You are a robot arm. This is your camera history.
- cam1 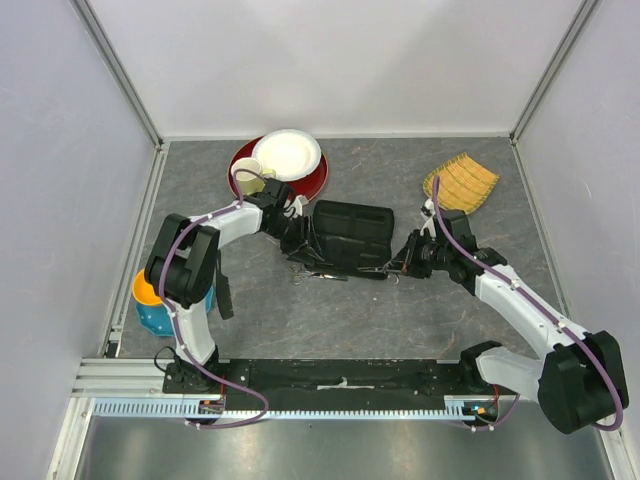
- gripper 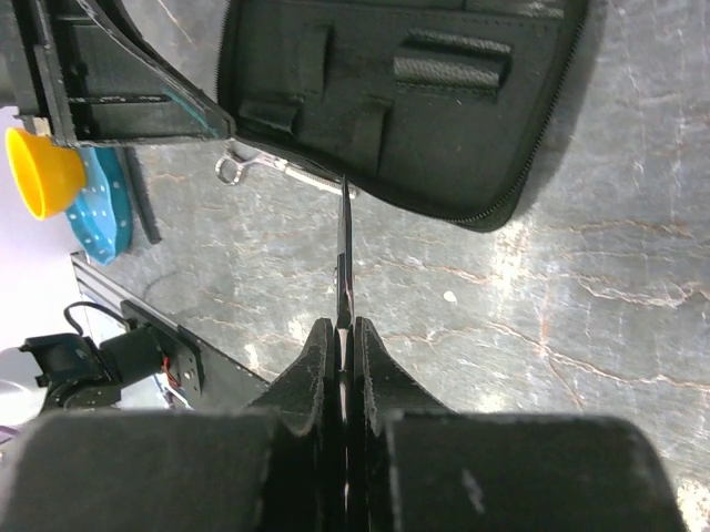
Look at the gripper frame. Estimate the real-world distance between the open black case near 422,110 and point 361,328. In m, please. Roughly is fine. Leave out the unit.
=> 0.13
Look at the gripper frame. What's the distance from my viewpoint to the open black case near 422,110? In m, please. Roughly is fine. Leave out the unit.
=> 0.22
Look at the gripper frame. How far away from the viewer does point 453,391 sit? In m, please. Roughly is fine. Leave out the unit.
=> 0.27
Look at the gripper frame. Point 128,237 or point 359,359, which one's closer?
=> point 359,359
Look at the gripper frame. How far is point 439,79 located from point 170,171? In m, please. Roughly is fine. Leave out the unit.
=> 0.31
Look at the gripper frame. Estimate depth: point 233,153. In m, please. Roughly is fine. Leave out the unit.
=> 0.34
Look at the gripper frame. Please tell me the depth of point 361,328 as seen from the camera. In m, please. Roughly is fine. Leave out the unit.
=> 0.13
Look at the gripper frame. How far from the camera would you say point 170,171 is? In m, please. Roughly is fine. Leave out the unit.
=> 0.42
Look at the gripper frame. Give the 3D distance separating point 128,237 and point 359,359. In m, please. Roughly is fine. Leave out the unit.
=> 0.51
